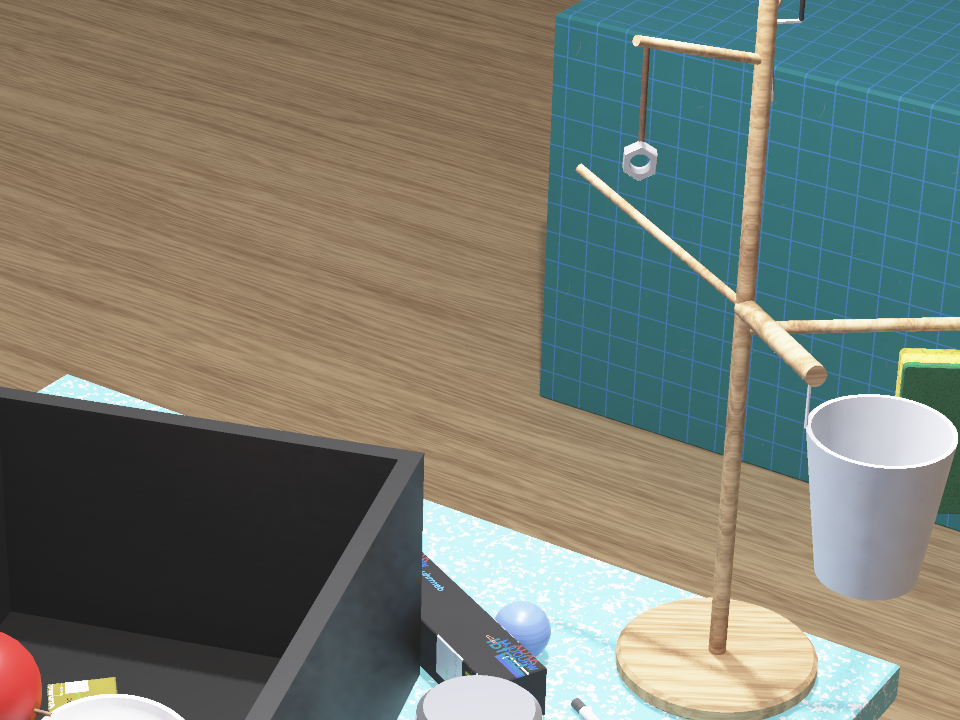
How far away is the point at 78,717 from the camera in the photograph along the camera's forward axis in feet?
5.30

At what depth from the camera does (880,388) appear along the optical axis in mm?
3242

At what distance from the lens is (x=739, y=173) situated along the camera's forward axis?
10.603 ft

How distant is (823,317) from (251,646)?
59.99 inches

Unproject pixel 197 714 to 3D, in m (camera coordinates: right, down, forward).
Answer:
(-0.183, 0.229, 1.787)

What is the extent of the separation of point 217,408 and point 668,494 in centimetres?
58.8

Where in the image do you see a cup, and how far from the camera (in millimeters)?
[875,501], 1626 millimeters

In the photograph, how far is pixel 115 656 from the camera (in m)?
1.84

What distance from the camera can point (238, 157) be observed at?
13.687 ft

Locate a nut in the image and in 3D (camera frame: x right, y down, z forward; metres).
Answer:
(640, 171), at (0.094, -0.111, 1.623)

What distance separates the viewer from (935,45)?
10.573 ft

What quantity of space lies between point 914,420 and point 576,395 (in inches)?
71.45

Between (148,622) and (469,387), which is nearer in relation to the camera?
(148,622)

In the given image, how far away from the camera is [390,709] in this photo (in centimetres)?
177.1

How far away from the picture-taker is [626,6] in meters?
3.31

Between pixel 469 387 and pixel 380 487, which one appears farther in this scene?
pixel 469 387

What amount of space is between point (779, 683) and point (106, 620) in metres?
0.45

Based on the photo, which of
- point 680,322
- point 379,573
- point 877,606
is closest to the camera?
point 379,573

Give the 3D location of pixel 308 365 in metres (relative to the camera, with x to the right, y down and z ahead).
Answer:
(-0.223, 0.007, 3.589)
